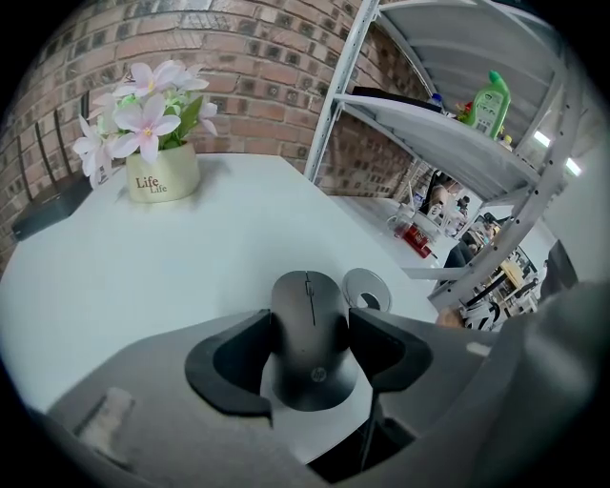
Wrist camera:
the dark grey mouse seen at (x=311, y=333) z-depth: 3.2 inches
the point at (x=409, y=133) z-depth: 17.4 inches
the point at (x=427, y=137) z-depth: 13.7 inches
the point at (x=397, y=174) z-depth: 37.7 inches
